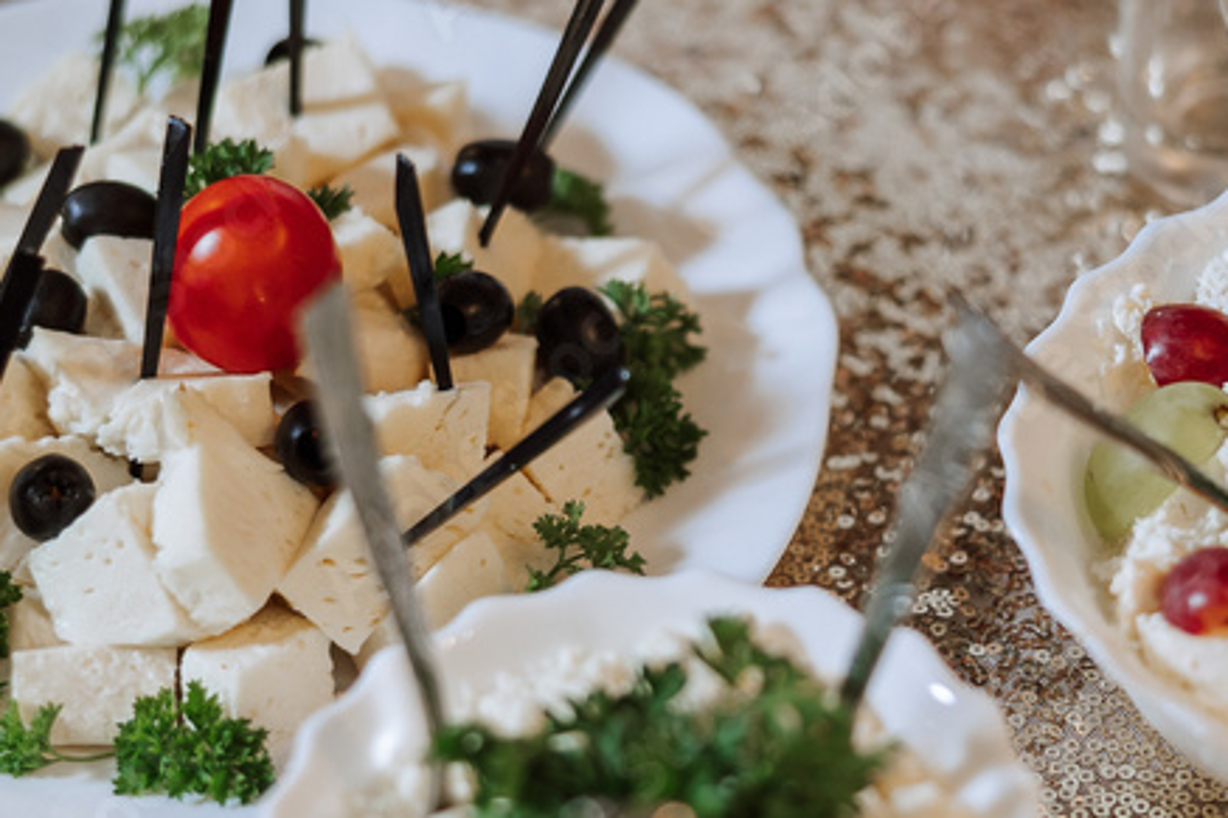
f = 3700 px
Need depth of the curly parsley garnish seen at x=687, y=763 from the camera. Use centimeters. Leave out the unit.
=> 63.2
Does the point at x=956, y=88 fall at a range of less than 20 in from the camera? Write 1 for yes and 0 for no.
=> 0
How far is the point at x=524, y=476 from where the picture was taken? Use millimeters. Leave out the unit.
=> 779
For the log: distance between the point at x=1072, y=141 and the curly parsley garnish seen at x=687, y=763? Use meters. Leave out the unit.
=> 0.342
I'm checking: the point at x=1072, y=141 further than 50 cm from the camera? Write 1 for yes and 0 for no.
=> 1
